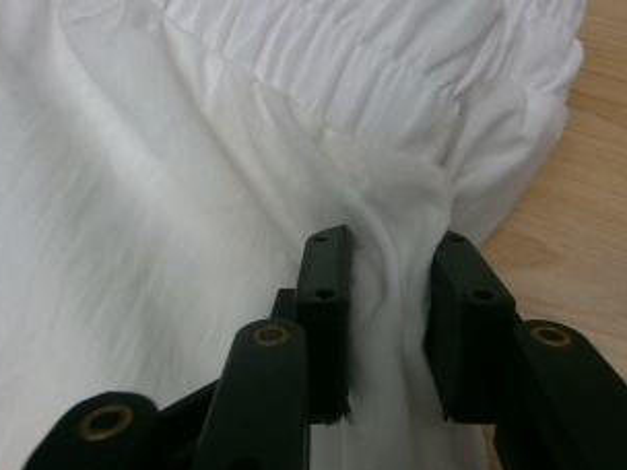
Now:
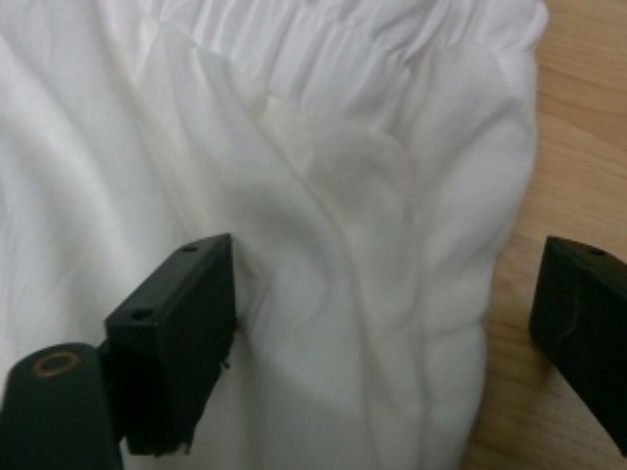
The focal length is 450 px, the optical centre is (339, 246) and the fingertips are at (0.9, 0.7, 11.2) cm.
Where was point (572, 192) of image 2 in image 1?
[600, 180]
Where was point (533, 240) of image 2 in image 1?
[563, 224]
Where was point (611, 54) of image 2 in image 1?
out of view
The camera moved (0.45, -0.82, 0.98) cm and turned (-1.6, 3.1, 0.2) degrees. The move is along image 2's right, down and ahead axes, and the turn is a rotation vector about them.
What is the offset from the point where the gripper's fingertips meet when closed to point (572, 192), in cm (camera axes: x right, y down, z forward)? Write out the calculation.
In image 1: (600, 180)
Lens distortion: small
With the camera's turn undone = (600, 180) rotated by (1.6, -3.1, -0.2) degrees = (569, 168)
Disparity in y = 168 - 192 = -24 px
Pixels from centre = 168 - 246 = -78 px
Depth = (focal length * move down - pixels from centre * move ahead) / disparity = (450 * (-0.82) - (-78) * 0.98) / (-24) = (-369 - (-76.44)) / (-24) = -292.56 / (-24) = 12.2 cm
Right of the camera = (x - centre x) * depth / focal length = (572 - 339) * 12.2 / 450 = 6.3 cm
Down from the camera = (y - centre y) * depth / focal length = (192 - 246) * 12.2 / 450 = -1.5 cm
From the fingertips = (right, down, depth) - fingertips = (6.3, -1.5, 12.2) - (0.9, 0.7, 11.2) = (5.4, -2.2, 1.0) cm
Would closing now pinch that exact spot? no
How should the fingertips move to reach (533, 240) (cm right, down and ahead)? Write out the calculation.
In image 1: (563, 224)
Lens distortion: small
With the camera's turn undone = (563, 224) rotated by (1.6, -3.1, -0.2) degrees = (534, 211)
Disparity in y = 211 - 240 = -29 px
Pixels from centre = 211 - 246 = -35 px
Depth = (focal length * move down - pixels from centre * move ahead) / disparity = (450 * (-0.82) - (-35) * 0.98) / (-29) = (-369 - (-34.3)) / (-29) = -334.7 / (-29) = 11.5 cm
Right of the camera = (x - centre x) * depth / focal length = (533 - 339) * 11.5 / 450 = 5.0 cm
Down from the camera = (y - centre y) * depth / focal length = (240 - 246) * 11.5 / 450 = -0.2 cm
From the fingertips = (right, down, depth) - fingertips = (5.0, -0.2, 11.5) - (0.9, 0.7, 11.2) = (4.1, -0.9, 0.3) cm
Would closing now pinch that exact spot? maybe
